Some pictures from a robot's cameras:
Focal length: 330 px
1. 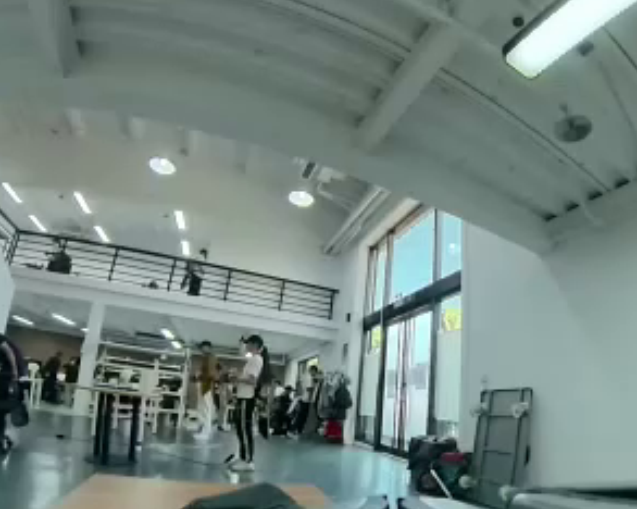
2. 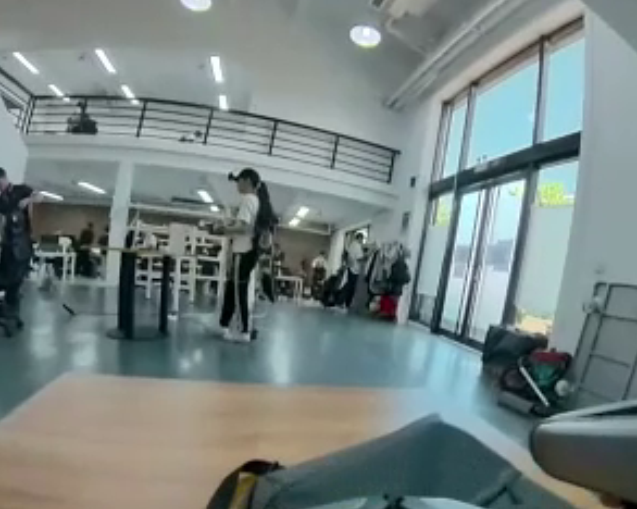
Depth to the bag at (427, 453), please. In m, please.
0.36
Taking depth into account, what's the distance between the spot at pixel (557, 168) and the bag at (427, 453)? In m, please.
4.21
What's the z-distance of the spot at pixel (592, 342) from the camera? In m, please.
2.00
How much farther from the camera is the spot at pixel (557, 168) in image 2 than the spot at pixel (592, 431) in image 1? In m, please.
1.61
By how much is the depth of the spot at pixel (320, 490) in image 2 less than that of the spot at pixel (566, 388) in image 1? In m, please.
1.78
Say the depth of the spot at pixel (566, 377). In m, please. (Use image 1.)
2.13
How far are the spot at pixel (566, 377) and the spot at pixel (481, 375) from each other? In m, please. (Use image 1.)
1.06
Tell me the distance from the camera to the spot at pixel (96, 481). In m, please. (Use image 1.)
1.06
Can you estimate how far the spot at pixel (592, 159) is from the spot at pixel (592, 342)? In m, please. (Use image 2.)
1.78
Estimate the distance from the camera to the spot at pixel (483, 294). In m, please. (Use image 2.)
4.14
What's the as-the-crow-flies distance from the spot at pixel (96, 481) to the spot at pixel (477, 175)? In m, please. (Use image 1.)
3.01
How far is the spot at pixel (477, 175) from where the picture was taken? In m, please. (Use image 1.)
2.44
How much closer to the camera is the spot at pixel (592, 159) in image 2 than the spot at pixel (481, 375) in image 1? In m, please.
0.58
